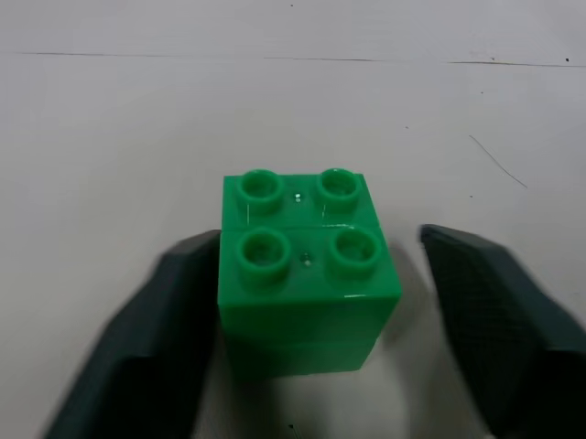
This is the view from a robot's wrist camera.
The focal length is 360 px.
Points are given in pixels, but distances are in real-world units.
- distance pixel (x=391, y=302) to pixel (x=425, y=242): 0.031 m.
- range pixel (x=231, y=345) to the green cube seen at (x=307, y=265): 0.025 m.
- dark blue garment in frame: False.
- depth of pixel (x=265, y=208): 0.079 m.
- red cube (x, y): Not found.
